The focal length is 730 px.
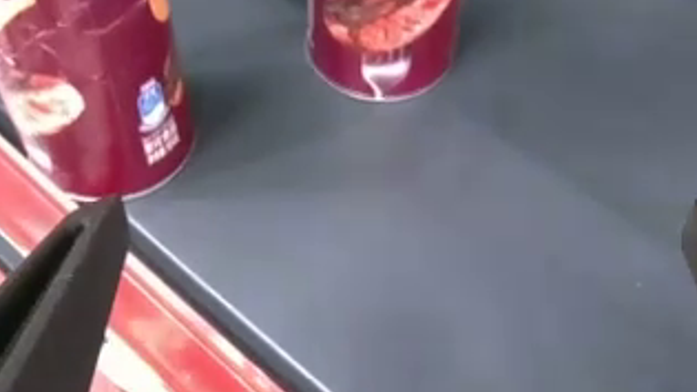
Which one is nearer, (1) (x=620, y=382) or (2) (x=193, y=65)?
(1) (x=620, y=382)

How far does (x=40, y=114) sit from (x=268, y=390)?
0.113 meters

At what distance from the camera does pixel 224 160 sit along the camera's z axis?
0.948 ft

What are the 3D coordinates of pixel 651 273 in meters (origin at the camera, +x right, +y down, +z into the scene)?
(0.112, 0.029, 0.269)

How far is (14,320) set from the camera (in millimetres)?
88

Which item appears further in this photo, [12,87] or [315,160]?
[315,160]

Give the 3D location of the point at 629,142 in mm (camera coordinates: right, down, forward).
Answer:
(118, -22, 309)

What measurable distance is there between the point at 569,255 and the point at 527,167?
44mm

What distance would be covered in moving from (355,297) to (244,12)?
0.529 ft

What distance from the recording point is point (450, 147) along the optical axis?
300 millimetres

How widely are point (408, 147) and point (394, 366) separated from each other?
0.098m

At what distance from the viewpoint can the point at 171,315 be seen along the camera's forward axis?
25.3 centimetres

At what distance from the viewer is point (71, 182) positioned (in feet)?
0.851

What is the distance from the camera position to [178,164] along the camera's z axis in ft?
0.923

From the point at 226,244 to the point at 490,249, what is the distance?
0.097 metres

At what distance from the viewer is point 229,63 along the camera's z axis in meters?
0.325

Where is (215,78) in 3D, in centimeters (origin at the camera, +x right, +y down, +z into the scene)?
(-5.8, -5.0, 31.8)

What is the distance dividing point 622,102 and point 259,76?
15.9 cm

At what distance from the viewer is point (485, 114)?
31.3 cm

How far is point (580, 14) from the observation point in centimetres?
35.7

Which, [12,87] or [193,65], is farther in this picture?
[193,65]
